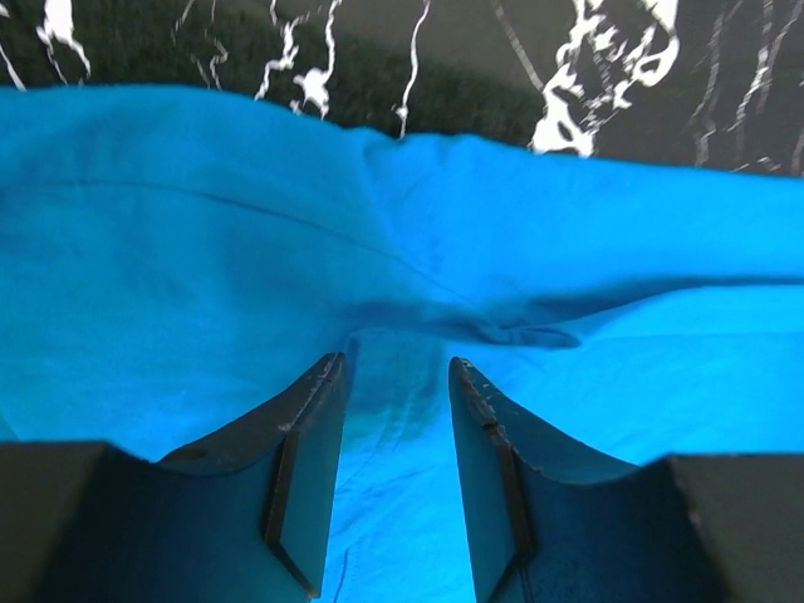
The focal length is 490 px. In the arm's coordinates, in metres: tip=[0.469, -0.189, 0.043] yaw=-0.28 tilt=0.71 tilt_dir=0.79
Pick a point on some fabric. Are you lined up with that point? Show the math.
Fabric: pixel (202, 241)
Spot straight below the gripper: (385, 358)
Error right in the image ~ -0.052 m
Error up in the image ~ 0.038 m
Image right, in the arm's axes = (cos(yaw), sin(yaw)) = (cos(-0.28), sin(-0.28)) = (0.961, -0.276)
Image up, in the arm's axes = (-sin(yaw), cos(yaw)) = (0.276, 0.961)
Move = error right * image right + error up * image up = -0.052 * (0.961, -0.276) + 0.038 * (0.276, 0.961) = (-0.039, 0.051) m
Target = tip + move = (0.469, -0.189) + (-0.039, 0.051) = (0.430, -0.138) m
Length of the move = sqrt((-0.039)**2 + 0.051**2) = 0.064 m
Lined up (within 0.02 m)? 0.064 >= 0.02, so no
